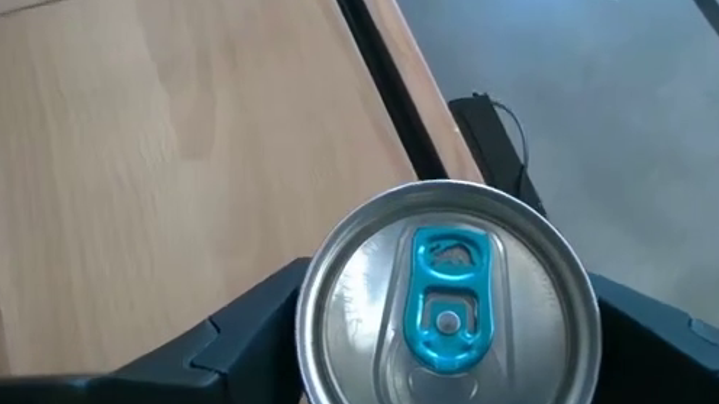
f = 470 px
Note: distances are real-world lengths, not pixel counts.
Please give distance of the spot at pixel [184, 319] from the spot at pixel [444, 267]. 17.0 centimeters
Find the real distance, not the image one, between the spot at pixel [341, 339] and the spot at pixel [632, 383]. 4.8 centimeters
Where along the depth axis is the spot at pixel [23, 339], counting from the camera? 21.8 centimeters
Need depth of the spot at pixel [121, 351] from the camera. 21.7 centimeters
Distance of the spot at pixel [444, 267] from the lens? 8.5 centimeters
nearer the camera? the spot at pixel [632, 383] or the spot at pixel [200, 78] the spot at pixel [632, 383]
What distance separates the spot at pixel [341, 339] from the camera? 8.2 centimeters
